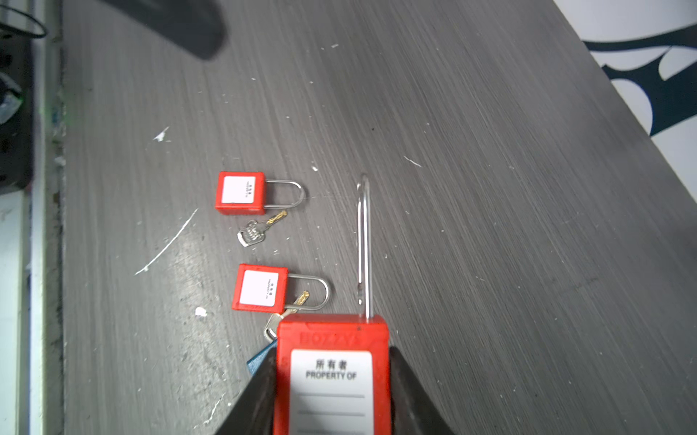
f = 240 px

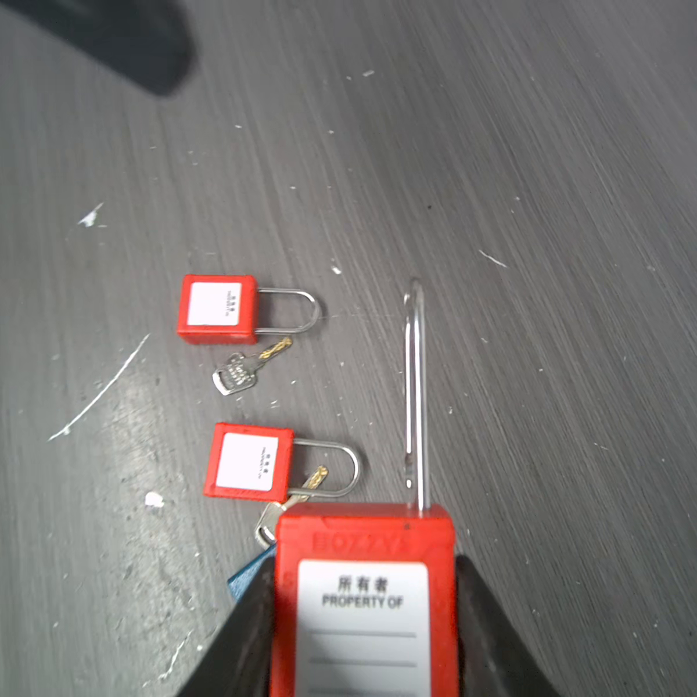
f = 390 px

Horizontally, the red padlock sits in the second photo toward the left.
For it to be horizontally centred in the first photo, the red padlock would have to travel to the right.
